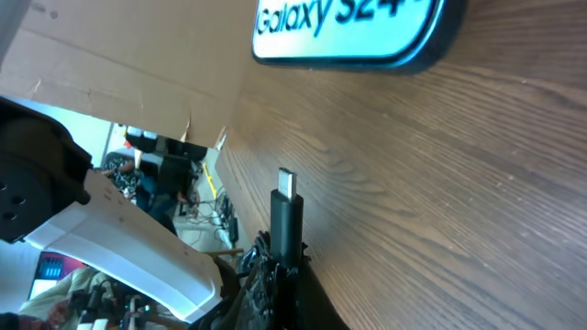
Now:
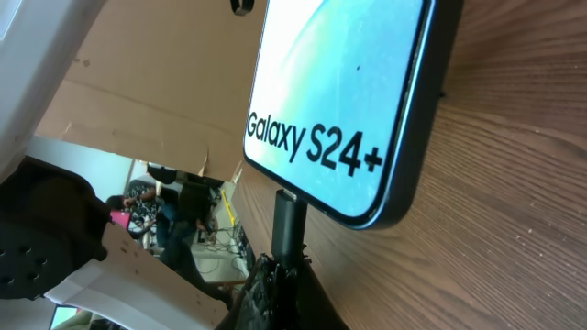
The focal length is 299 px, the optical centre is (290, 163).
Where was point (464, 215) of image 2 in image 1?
[449, 167]
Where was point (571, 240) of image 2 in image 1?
[548, 183]
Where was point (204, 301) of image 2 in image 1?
[192, 252]
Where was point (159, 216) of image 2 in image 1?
[138, 189]
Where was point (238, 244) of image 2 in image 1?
[221, 216]
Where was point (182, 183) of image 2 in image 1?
[162, 156]
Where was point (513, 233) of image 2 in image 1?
[494, 180]
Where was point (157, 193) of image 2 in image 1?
[136, 166]
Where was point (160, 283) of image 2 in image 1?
[147, 232]
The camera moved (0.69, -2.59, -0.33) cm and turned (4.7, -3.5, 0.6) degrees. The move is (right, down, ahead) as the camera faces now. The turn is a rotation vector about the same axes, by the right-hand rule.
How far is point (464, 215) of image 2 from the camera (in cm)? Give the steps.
Match in image 1: (449, 167)
Lens distortion: small
Without the rotation = (449, 167) rotated by (-4.7, 3.5, -0.6) degrees = (474, 190)
Parallax in y = 190 − 215 = -25 px
Pixels from centre = 190 − 163 = 27 px
Depth = (focal length × move down − pixels from centre × move ahead) / parallax = (299 × (-2.59) − 27 × (-0.33)) / (-25) = (-774.41 − (-8.91)) / (-25) = -765.5 / (-25) = 30.6 cm
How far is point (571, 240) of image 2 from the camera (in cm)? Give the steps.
Match in image 1: (548, 183)
Lens distortion: small
Without the rotation = (548, 183) rotated by (-4.7, 3.5, -0.6) degrees = (585, 207)
Parallax in y = 207 − 240 = -33 px
Pixels from centre = 207 − 163 = 44 px
Depth = (focal length × move down − pixels from centre × move ahead) / parallax = (299 × (-2.59) − 44 × (-0.33)) / (-33) = (-774.41 − (-14.52)) / (-33) = -759.89 / (-33) = 23.0 cm
